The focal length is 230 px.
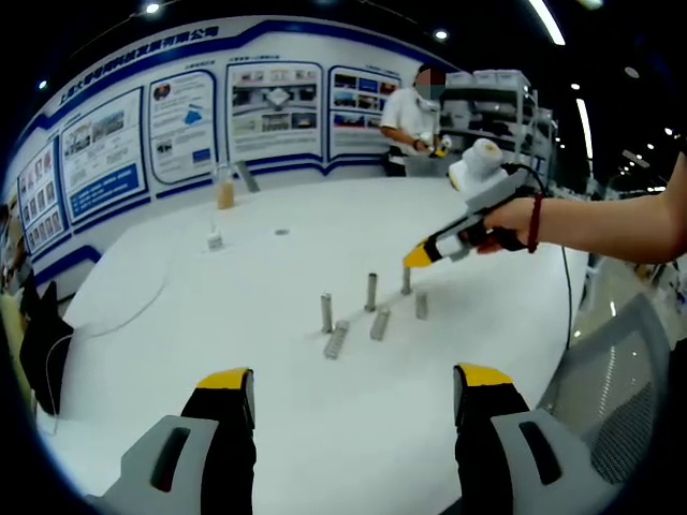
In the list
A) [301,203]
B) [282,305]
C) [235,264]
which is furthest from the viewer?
[301,203]

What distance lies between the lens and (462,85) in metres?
1.693

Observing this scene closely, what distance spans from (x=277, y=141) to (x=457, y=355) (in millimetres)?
2241

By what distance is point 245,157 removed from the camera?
1.808 metres

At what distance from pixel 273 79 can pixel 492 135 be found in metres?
2.192

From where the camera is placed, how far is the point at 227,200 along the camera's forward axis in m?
0.757

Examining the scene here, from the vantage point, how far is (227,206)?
2.522ft

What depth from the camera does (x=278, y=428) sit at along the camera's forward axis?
0.545 feet

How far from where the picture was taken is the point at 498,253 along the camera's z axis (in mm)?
476

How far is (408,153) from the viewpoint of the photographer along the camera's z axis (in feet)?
4.840

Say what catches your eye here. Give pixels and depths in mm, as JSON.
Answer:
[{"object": "pins", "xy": [370, 292], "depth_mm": 299}]

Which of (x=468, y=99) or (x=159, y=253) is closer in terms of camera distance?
(x=159, y=253)

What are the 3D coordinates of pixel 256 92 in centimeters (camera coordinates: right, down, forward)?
(-85.3, -155.6, 152.1)

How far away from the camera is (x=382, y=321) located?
290 millimetres

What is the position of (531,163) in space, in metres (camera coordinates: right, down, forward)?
(2.510, -1.368, 2.156)

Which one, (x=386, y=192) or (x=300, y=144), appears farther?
(x=300, y=144)

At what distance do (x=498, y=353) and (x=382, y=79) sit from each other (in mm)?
2851

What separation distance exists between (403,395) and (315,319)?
155 mm
